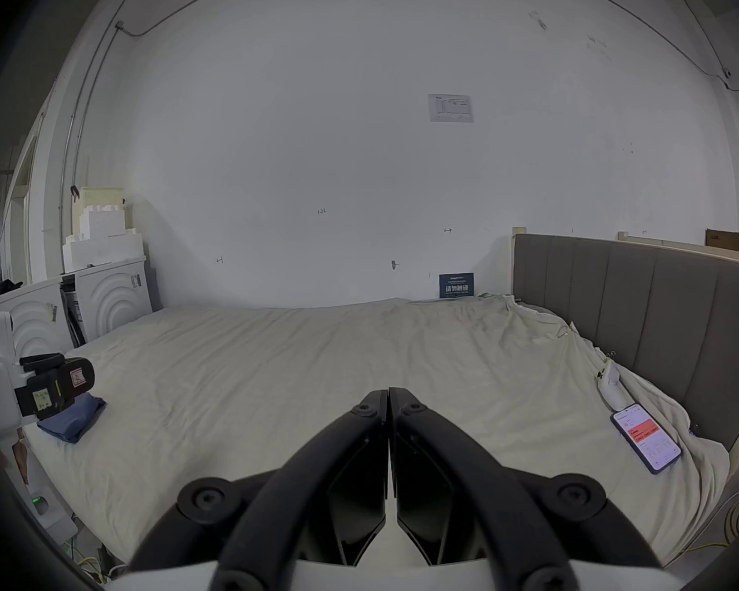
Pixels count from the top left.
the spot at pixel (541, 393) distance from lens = 42.7 cm.
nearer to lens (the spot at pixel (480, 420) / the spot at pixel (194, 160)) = The spot at pixel (480, 420).
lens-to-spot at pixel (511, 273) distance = 119.1 cm.
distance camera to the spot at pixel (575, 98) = 88.0 cm.
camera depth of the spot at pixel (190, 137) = 116.1 cm.
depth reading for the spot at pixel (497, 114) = 99.5 cm.
